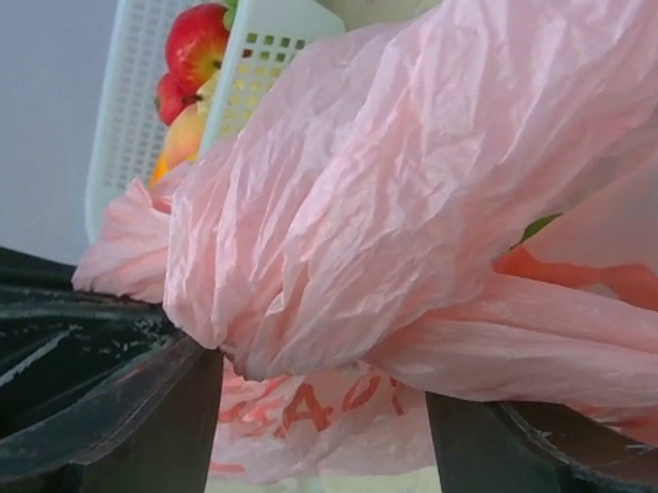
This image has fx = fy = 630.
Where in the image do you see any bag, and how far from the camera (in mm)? (514, 172), 96 mm
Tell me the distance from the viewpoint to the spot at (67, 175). 667 mm.
